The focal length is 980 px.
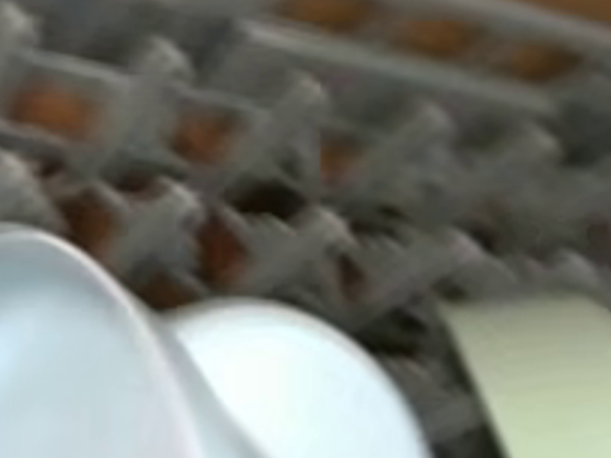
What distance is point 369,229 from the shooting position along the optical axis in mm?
413

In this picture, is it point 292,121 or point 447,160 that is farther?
point 447,160

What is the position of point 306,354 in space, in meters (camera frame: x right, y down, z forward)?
(-0.001, 0.035, 0.280)

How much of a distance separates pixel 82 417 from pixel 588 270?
0.305 metres

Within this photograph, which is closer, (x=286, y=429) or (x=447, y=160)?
(x=286, y=429)

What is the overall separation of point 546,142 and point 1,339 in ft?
0.797

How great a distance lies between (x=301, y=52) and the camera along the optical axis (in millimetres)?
388

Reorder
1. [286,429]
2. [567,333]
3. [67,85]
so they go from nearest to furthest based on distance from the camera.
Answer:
[286,429]
[567,333]
[67,85]

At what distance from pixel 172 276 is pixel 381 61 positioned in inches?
5.08

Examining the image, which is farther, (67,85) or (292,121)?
(67,85)

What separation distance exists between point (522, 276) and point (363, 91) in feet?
0.328

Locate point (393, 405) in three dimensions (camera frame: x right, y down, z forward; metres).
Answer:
(0.023, 0.050, 0.288)

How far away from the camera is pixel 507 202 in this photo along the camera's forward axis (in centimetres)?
42.1

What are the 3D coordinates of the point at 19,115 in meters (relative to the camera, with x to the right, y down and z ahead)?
(-0.111, -0.044, 0.365)

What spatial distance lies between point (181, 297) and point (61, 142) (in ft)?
0.241

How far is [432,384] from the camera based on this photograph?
1.143 feet

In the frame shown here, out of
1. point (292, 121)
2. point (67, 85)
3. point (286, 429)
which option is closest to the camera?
point (286, 429)

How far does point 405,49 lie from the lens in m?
0.419

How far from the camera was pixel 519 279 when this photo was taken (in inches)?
16.62

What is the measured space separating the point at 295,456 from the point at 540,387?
0.261 feet

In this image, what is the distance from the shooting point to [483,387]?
11.72 inches

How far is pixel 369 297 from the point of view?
1.221 ft

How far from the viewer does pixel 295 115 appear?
336 millimetres
